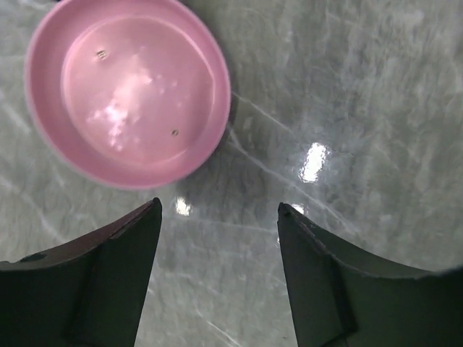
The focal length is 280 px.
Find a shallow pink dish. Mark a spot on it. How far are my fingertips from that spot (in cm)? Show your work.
Where the fingertips would meet: pixel (219, 209), depth ≈ 14.9 cm
Shallow pink dish: pixel (127, 81), depth ≈ 17.9 cm
Forward = object depth - fingertip depth = 17.9 - 14.9 = 3.0 cm
Right of the fingertips ≈ -5.9 cm
Down from the fingertips ≈ -7.7 cm
Distance = √(forward² + right² + down²) = √(3.0² + (-5.9)² + (-7.7)²) = 10.2 cm
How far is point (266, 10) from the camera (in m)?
0.177
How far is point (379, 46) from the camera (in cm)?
17.7
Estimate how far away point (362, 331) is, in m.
0.061
